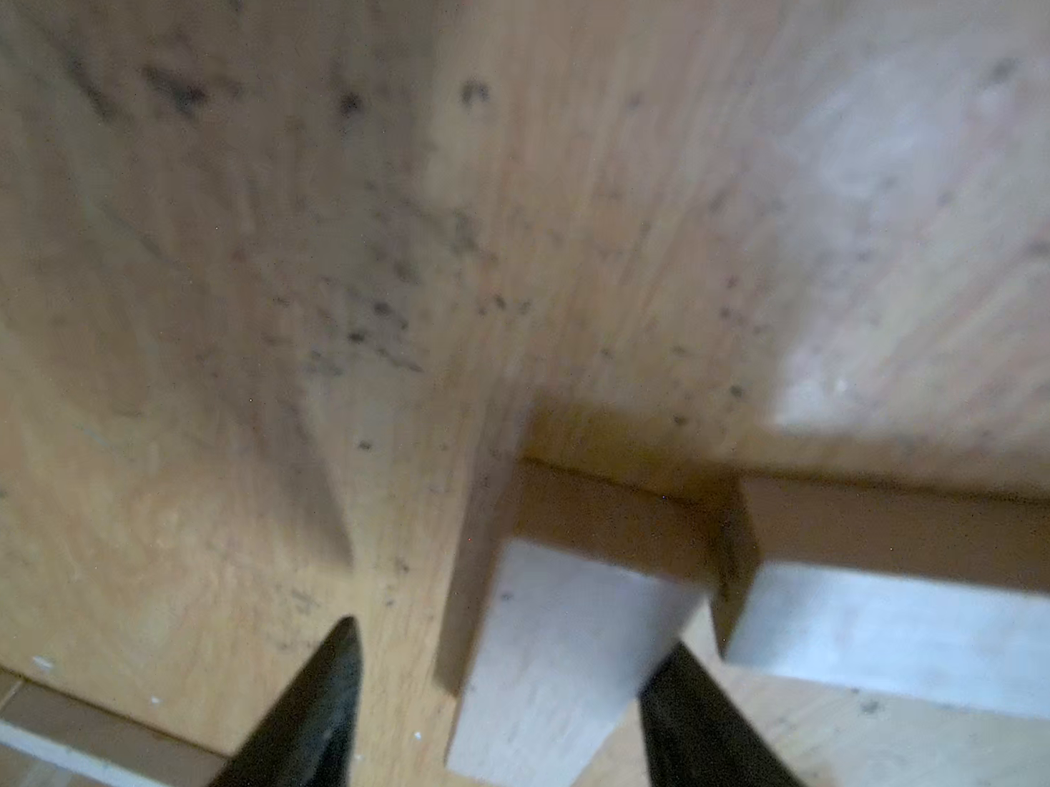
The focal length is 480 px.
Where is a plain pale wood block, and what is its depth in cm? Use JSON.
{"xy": [967, 602], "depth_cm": 5.5}
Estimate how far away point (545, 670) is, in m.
0.079
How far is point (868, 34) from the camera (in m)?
0.042
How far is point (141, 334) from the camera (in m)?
0.079
